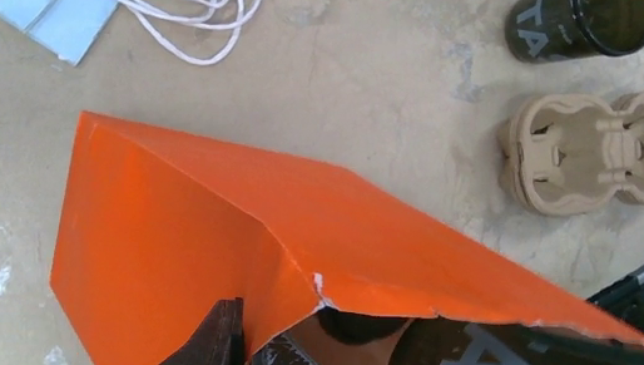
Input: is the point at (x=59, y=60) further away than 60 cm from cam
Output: no
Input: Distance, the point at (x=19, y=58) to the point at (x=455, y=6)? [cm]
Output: 37.3 cm
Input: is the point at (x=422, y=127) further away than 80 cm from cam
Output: no
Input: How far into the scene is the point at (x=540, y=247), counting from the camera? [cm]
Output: 55.3 cm
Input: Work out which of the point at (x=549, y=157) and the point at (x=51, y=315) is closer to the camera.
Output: the point at (x=51, y=315)
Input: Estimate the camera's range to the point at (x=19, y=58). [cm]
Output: 37.1 cm
